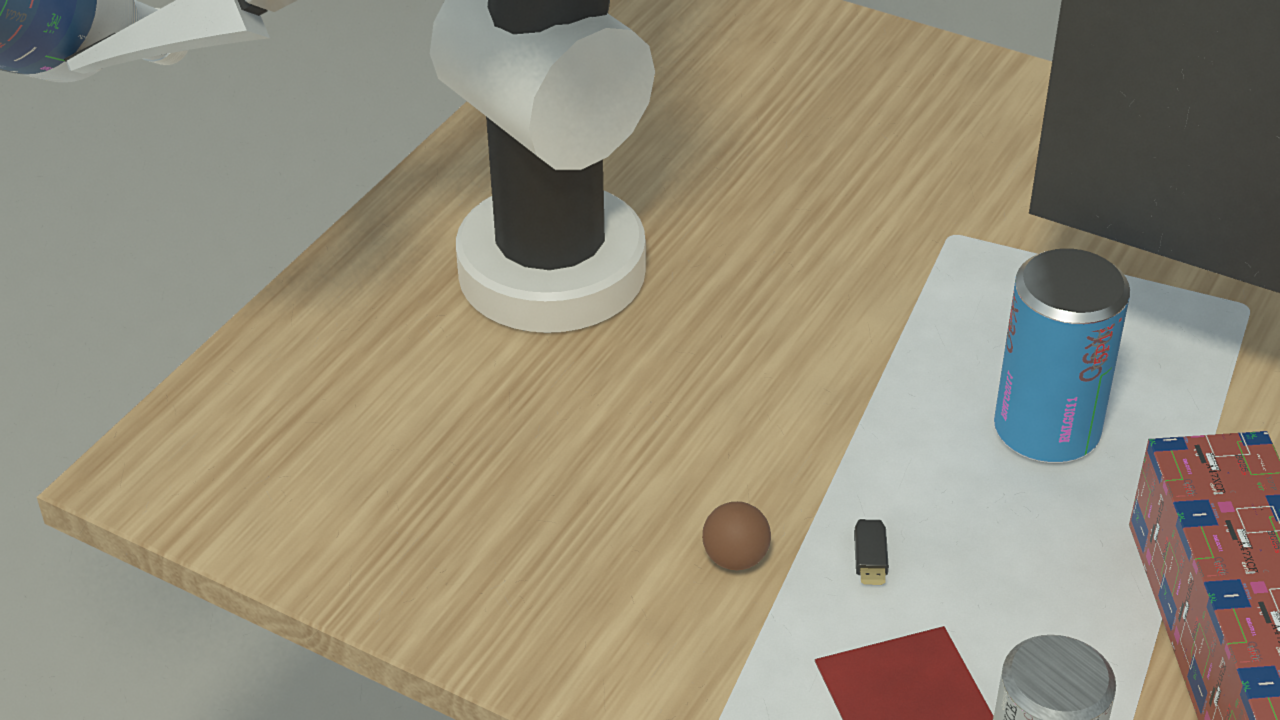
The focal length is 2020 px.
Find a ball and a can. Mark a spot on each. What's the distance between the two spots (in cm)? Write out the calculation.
Ball: pixel (736, 535), depth ≈ 114.8 cm
Can: pixel (1060, 354), depth ≈ 116.9 cm
Gap in the image plane ≈ 21.5 cm
Depth gap = 116.9 − 114.8 = 2.1 cm
Straight-line distance = √(gap in the image plane² + depth gap²) = √(21.5² + 2.1²) = 21.6 cm
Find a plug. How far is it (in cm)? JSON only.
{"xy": [871, 551], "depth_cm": 116.9}
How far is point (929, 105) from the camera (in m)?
1.51
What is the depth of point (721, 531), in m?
1.15
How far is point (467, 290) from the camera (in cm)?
134.1
